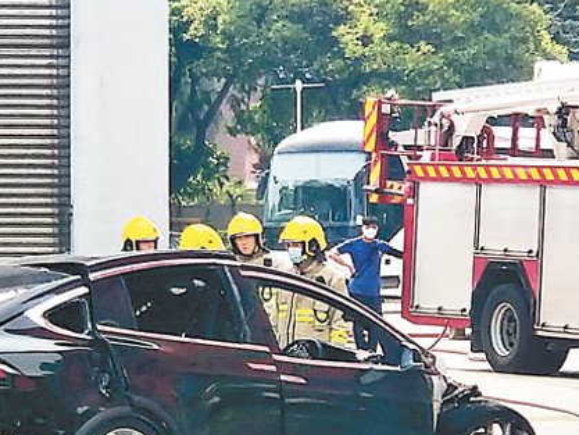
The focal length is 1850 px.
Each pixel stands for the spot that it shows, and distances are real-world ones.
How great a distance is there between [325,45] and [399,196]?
3001 cm

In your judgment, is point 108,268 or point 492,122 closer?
point 108,268

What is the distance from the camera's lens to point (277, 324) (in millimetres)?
10829

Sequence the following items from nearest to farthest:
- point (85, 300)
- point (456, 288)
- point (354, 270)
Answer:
1. point (85, 300)
2. point (354, 270)
3. point (456, 288)

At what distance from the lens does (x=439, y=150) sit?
73.3ft

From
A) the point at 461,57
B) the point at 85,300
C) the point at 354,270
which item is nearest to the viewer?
the point at 85,300

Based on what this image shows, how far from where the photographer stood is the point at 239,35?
169 feet

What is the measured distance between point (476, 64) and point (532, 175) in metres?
31.4

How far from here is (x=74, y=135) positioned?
1392 centimetres

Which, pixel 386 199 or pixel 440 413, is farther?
pixel 386 199

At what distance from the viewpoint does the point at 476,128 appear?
73.4 feet

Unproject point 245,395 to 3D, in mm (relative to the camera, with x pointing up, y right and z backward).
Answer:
(-871, -217, -9056)

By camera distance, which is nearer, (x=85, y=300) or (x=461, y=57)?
(x=85, y=300)

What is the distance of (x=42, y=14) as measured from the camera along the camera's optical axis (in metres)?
13.9

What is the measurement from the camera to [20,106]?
14.0 metres

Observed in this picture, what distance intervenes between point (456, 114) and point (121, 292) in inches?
554

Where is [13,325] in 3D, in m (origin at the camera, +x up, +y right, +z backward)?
(-0.50, -1.28, -8.54)

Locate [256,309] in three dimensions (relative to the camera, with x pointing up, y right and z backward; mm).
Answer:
(-462, -168, -9329)

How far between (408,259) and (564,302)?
259 centimetres

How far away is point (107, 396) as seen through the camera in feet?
28.4

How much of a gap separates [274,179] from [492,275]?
19.1 metres

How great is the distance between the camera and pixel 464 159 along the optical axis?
21.6 m

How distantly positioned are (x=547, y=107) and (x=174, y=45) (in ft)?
109
